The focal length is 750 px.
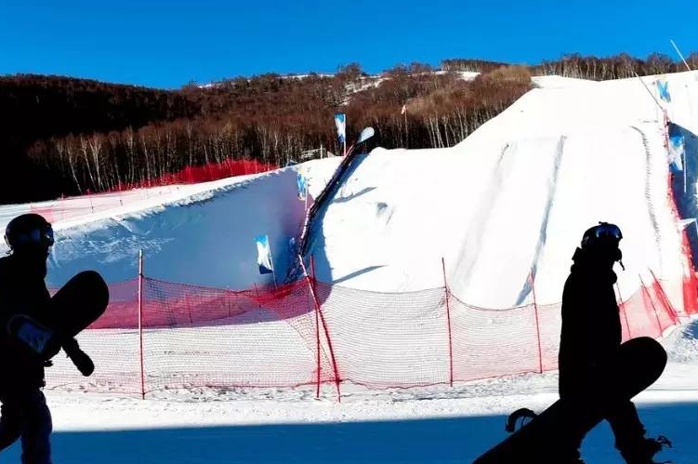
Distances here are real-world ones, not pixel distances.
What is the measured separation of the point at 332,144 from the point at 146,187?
69.5 ft

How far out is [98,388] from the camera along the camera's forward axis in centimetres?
1133

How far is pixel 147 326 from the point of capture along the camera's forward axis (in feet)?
59.2

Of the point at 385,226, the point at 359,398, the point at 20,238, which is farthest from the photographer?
the point at 385,226

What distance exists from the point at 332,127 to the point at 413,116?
7642 mm

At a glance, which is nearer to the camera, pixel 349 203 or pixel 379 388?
pixel 379 388

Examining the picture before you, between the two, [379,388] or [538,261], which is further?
[538,261]

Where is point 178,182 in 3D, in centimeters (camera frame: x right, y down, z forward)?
(-979, -284, 4258)

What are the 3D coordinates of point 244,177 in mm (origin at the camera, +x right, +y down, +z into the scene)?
(-4781, -2512, 34211)

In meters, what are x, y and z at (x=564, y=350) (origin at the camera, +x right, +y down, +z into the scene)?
(1.09, 0.60, 4.03)

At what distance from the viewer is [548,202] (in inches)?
994

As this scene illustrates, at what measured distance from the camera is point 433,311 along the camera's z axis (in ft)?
61.5

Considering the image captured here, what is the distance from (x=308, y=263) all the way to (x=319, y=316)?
16062mm

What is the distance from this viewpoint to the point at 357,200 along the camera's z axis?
1228 inches

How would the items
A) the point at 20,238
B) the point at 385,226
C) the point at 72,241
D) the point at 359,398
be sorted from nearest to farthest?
the point at 20,238
the point at 359,398
the point at 72,241
the point at 385,226

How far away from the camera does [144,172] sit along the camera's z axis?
60471mm

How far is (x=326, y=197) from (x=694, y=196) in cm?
1445

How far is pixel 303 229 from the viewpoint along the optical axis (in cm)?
3060

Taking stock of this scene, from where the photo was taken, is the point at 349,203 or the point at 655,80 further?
the point at 655,80

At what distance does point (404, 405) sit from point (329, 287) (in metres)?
14.6

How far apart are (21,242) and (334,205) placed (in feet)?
91.2

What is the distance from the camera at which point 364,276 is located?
83.8ft

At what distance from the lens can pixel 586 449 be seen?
6042 millimetres
